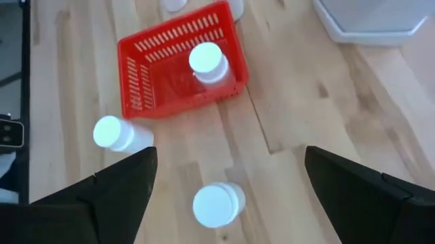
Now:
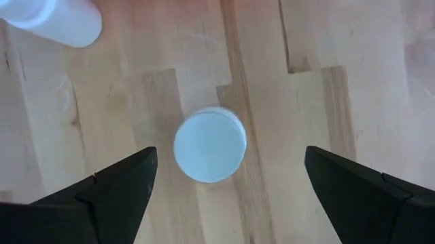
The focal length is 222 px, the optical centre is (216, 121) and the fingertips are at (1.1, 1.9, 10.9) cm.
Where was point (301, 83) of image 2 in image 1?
[280, 159]
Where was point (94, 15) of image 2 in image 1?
[150, 136]
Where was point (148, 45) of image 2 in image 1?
[180, 148]
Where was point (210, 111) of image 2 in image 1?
[212, 184]
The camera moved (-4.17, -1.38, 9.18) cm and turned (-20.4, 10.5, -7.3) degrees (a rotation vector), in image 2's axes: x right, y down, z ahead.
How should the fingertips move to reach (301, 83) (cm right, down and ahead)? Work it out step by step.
In image 1: (280, 159)
Lens distortion: small
Without the rotation = (280, 159) rotated by (20.4, -10.5, 7.3) degrees = (237, 84)
Disparity in x = 237 − 301 = -64 px
Pixels from centre = 237 − 216 = 21 px
Depth = (focal length × move right − pixels from centre × move ahead) / disparity = (222 × (-4.17) − 21 × 9.18) / (-64) = (-925.74 − 192.78) / (-64) = -1118.52 / (-64) = 17.5 cm
Right of the camera = (x − centre x) × depth / focal length = (301 − 216) × 17.5 / 222 = 6.7 cm
Down from the camera = (y − centre y) × depth / focal length = (83 − 121) × 17.5 / 222 = -3.0 cm
Offset = (right, down, depth) − fingertips = (6.7, -3.0, 17.5) − (1.1, 1.9, 10.9) = (5.6, -4.9, 6.6) cm
Between the fingers? no
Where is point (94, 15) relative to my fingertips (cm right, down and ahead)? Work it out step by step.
In image 1: (150, 136)
Lens distortion: small
Without the rotation = (150, 136) rotated by (20.4, -10.5, 7.3) degrees = (101, 40)
Disparity in y = 40 − 15 = 25 px
Pixels from centre = 40 − 121 = -81 px
Depth = (focal length × move down − pixels from centre × move ahead) / disparity = (222 × (-1.38) − (-81) × 9.18) / 25 = (-306.36 − (-743.58)) / 25 = 437.22 / 25 = 17.5 cm
Right of the camera ≈ -9.7 cm
Down from the camera ≈ -8.5 cm
Offset = (right, down, depth) − fingertips = (-9.7, -8.5, 17.5) − (1.1, 1.9, 10.9) = (-10.8, -10.4, 6.6) cm
Between the fingers? no
